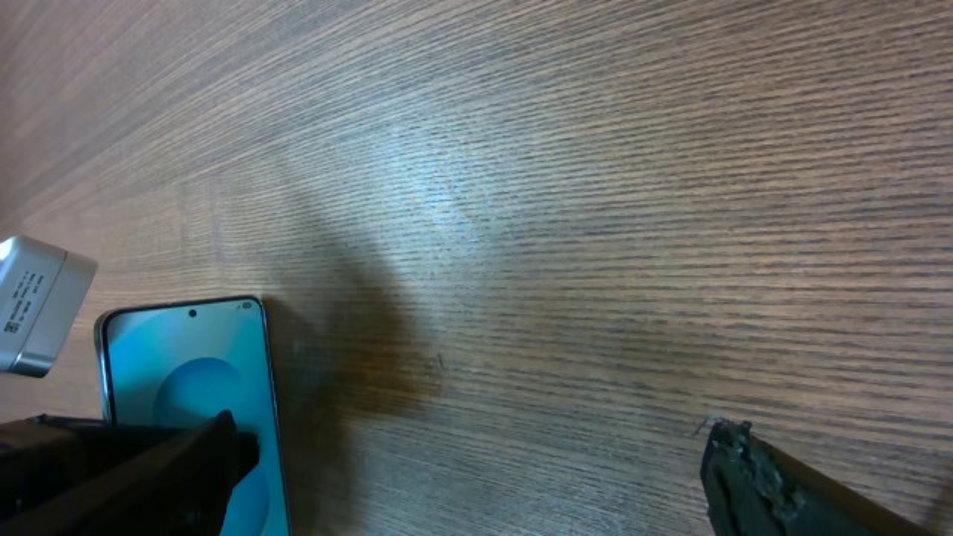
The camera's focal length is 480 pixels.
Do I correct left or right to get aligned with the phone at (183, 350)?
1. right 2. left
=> 2
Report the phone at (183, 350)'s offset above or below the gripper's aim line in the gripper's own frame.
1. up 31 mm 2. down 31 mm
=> 2
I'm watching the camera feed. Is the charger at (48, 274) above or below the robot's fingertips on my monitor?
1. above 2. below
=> 1
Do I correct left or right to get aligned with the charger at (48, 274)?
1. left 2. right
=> 1
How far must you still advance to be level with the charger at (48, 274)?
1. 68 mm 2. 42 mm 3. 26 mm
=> 1
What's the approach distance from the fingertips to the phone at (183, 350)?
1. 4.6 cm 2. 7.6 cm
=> 2
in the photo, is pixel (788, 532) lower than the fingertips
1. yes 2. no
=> 1
